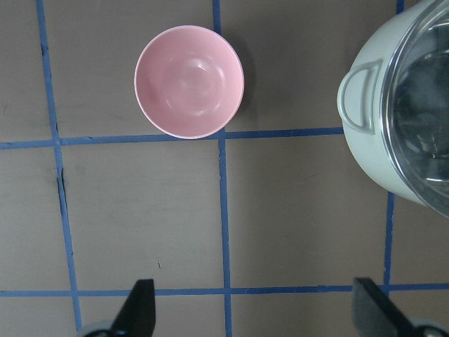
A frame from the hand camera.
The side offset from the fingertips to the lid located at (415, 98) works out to 9 inches right.
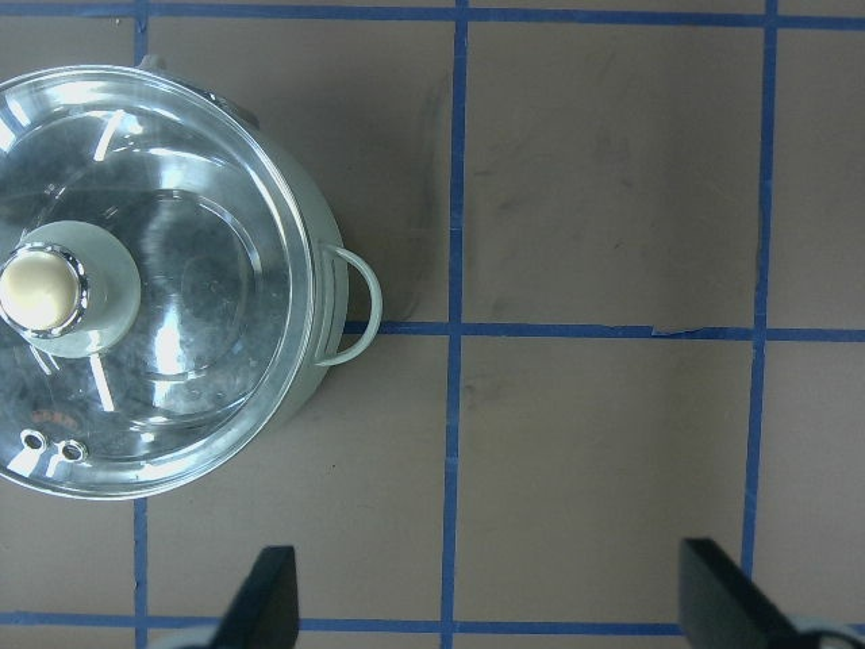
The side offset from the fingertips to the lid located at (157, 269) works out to 7 inches left.
